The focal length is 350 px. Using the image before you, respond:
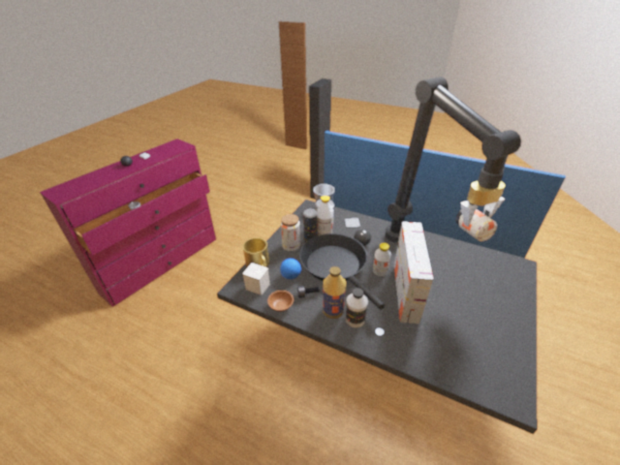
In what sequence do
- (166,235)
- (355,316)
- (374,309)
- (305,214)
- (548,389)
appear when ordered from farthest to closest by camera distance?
(166,235), (548,389), (305,214), (374,309), (355,316)

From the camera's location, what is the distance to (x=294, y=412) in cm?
176.6

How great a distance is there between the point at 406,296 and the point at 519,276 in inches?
19.77

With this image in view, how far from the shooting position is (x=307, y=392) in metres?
1.843

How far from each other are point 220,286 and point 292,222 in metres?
1.392

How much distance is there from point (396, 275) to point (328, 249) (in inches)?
10.80

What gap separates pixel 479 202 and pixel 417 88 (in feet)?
1.222

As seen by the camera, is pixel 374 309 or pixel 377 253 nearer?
pixel 374 309

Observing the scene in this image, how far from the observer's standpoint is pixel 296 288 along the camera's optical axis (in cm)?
117.4

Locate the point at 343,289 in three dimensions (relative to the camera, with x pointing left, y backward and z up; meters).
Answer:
(-0.097, -1.006, -0.164)

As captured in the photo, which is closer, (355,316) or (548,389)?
(355,316)

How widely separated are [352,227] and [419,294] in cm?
51.6

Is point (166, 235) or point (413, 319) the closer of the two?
point (413, 319)

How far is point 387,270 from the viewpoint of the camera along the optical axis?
48.05 inches

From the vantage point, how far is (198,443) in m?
1.657

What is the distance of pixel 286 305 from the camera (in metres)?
1.111

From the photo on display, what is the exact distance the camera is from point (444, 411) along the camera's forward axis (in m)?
1.761

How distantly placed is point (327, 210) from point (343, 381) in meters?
1.086

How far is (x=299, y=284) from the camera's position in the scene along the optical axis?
1.188 metres

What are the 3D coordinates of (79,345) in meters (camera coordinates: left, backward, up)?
(1.377, -2.085, -0.676)

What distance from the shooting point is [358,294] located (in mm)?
987

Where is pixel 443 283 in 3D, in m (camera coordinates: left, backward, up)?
(-0.453, -1.185, -0.173)

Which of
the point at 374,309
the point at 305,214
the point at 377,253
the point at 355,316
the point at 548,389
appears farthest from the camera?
the point at 548,389
